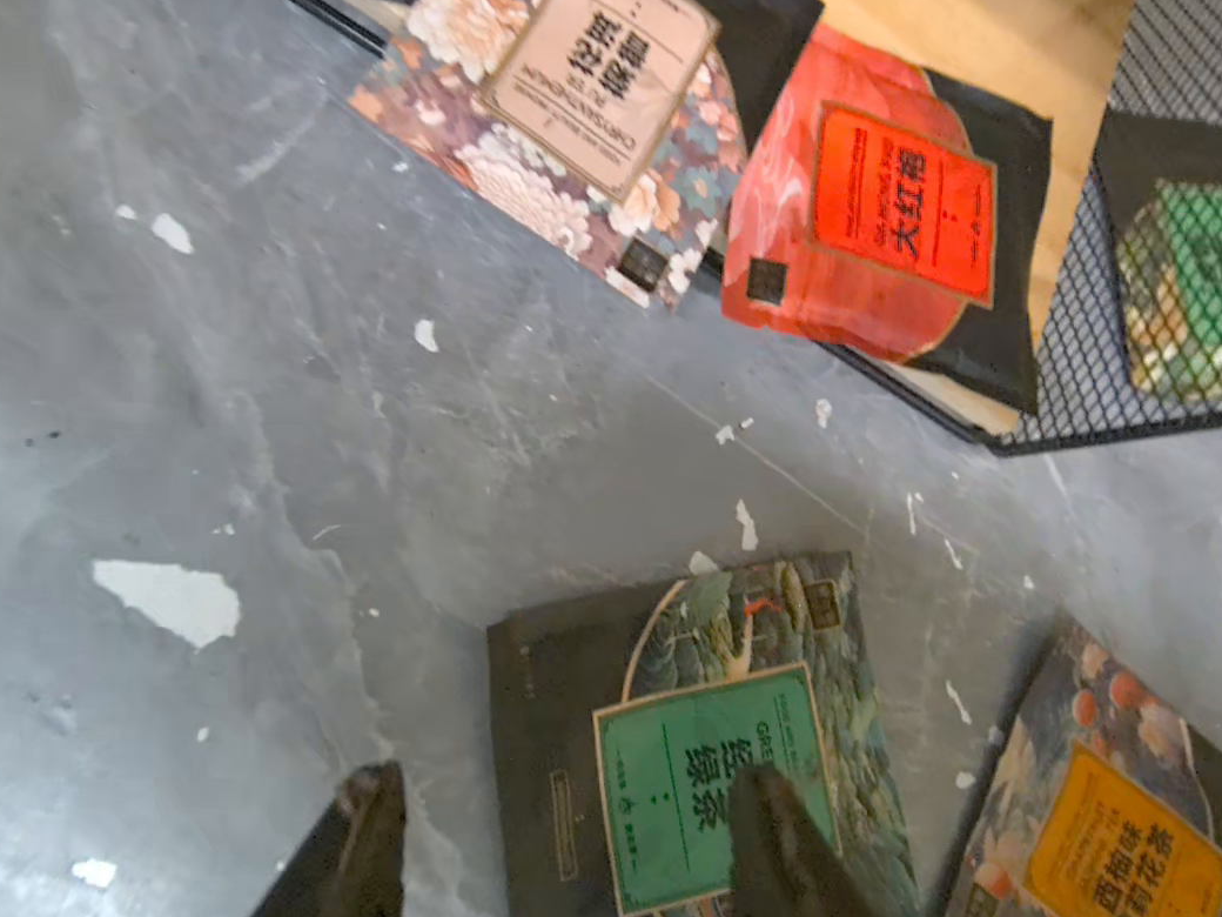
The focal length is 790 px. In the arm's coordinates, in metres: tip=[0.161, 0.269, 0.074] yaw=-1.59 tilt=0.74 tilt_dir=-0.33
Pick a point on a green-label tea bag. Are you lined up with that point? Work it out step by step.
Green-label tea bag: at (671, 772)
Going straight down, the gripper lands at: (462, 708)
Offset right in the image ≈ 0.045 m
Offset up in the image ≈ -0.013 m
Image right, in the arm's axes = (cos(yaw), sin(yaw)) = (cos(-1.59), sin(-1.59)) = (-0.019, -1.000)
Image up, in the arm's axes = (-sin(yaw), cos(yaw)) = (1.000, -0.019)
Move = offset right × image right + offset up × image up = 0.045 × (-0.019, -1.000) + (-0.013) × (1.000, -0.019) = (-0.014, -0.045) m
Target = tip + move = (0.161, 0.269) + (-0.014, -0.045) = (0.147, 0.224) m
Distance to move = √((-0.014)² + (-0.045)²) = 0.047 m
Lined up (within 0.02 m)? 0.047 ≥ 0.02, so no
